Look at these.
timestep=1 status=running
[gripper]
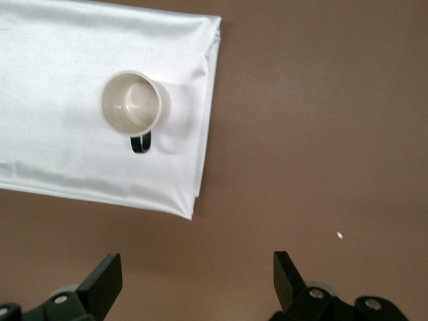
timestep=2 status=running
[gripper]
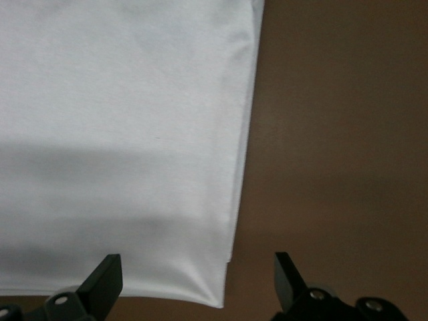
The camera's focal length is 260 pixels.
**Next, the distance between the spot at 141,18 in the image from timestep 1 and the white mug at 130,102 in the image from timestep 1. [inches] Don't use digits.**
six inches

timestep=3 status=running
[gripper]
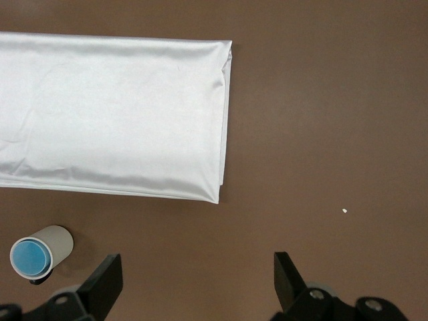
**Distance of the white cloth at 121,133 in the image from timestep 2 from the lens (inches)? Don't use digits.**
nine inches

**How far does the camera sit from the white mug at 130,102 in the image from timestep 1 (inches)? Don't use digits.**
eighteen inches

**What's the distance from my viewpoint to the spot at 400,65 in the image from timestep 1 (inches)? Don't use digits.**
seventeen inches

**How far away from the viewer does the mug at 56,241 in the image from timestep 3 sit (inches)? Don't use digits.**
twenty-three inches

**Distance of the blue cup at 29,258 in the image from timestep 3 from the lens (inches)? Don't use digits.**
twenty-one inches

